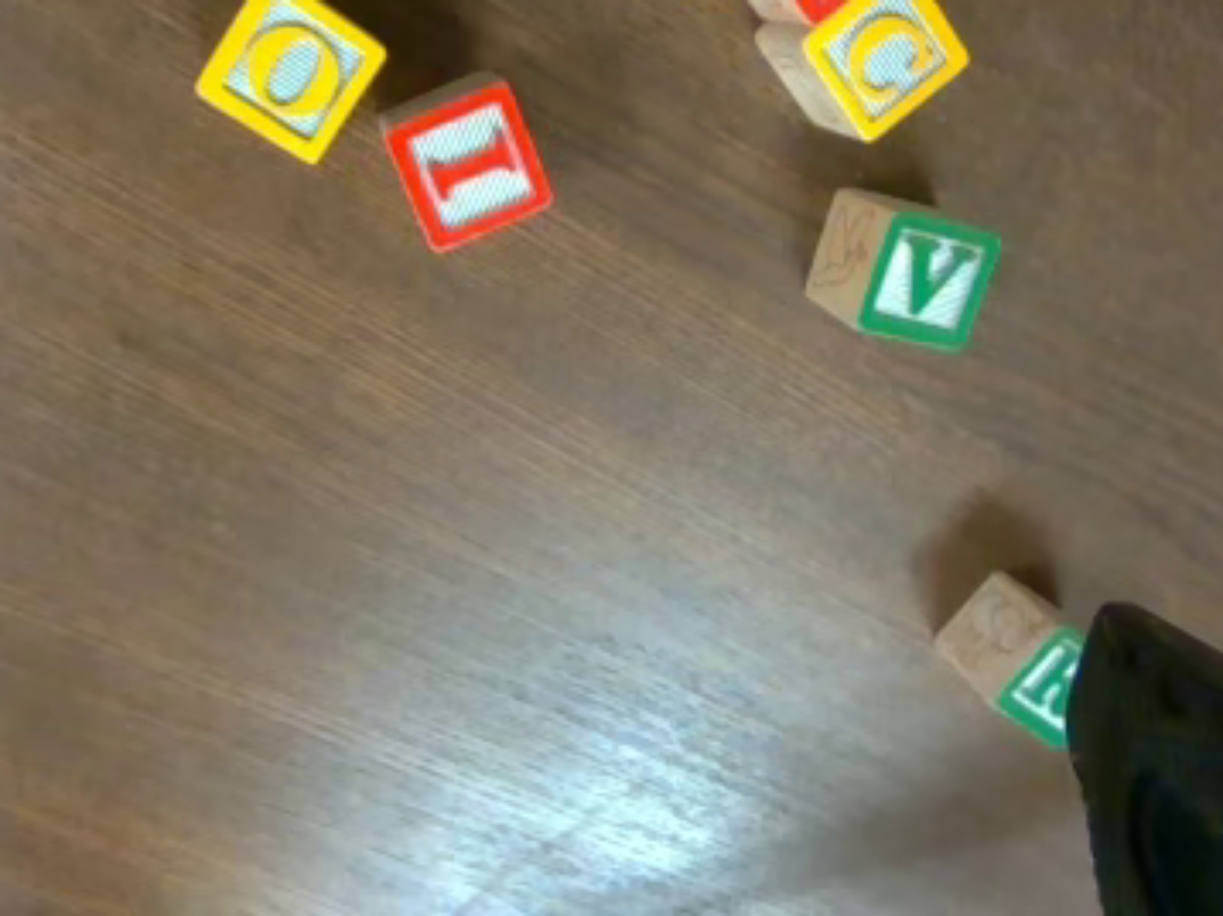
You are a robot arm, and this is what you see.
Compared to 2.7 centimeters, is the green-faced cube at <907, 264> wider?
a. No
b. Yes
b. Yes
